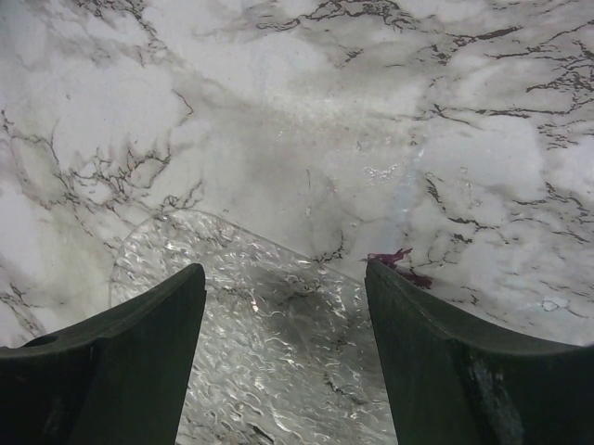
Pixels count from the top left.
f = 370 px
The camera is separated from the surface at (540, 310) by 12.9cm.
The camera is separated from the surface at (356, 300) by 15.6cm.
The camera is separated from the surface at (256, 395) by 18.1cm.
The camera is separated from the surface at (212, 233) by 18.3cm.
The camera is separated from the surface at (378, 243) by 15.0cm.
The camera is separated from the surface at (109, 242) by 21.2cm.
